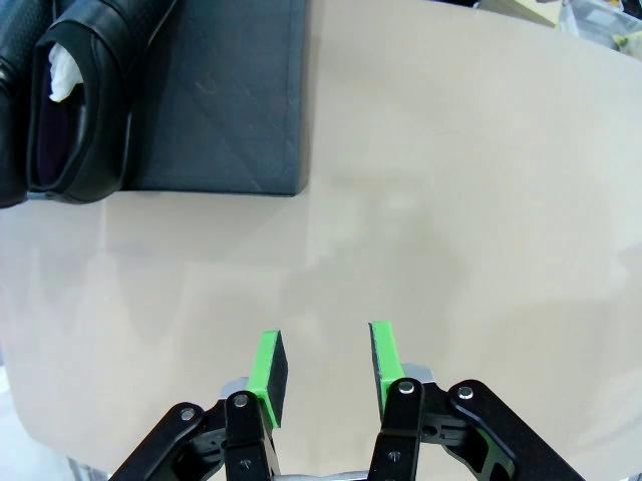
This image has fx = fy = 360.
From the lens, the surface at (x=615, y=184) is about 31 cm away.
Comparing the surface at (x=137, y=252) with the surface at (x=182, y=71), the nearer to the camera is the surface at (x=182, y=71).
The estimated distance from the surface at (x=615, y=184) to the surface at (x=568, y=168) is 7 cm.
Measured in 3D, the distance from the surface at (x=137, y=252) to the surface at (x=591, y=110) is 52 cm.
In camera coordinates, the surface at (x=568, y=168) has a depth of 31 cm.
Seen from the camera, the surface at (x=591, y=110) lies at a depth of 31 cm.
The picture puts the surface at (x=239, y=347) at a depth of 35 cm.
